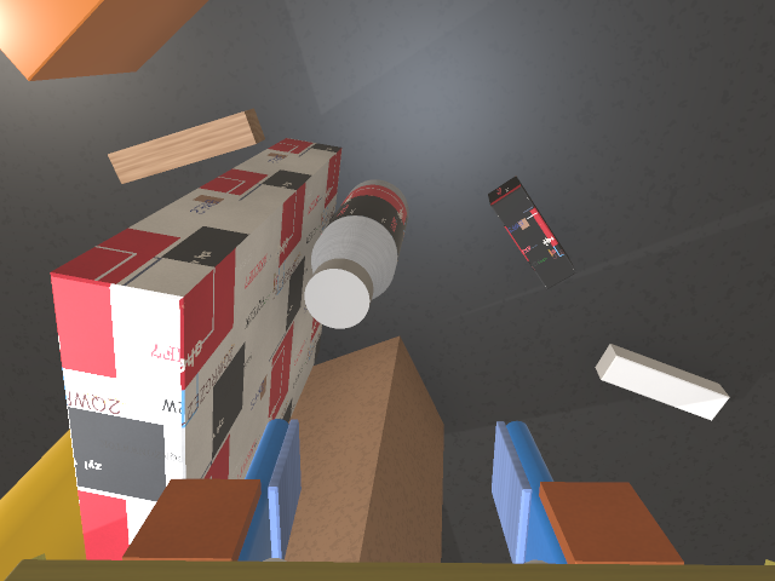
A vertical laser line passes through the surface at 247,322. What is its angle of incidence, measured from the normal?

About 90°.

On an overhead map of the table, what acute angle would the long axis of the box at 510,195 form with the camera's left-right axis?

About 54°.

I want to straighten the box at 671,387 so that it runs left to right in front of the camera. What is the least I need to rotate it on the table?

About 19°.

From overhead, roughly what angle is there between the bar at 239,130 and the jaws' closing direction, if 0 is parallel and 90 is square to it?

About 17°.

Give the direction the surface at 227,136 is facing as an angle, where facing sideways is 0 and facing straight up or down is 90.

About 90°.

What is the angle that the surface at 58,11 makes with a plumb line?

About 90°.

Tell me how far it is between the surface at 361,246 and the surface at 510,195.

About 11.5 centimetres.

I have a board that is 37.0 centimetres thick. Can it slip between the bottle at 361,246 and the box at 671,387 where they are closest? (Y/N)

N.

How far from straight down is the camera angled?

About 25°.

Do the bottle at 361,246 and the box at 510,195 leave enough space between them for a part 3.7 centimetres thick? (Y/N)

Y.

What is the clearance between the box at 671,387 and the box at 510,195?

About 7.6 centimetres.

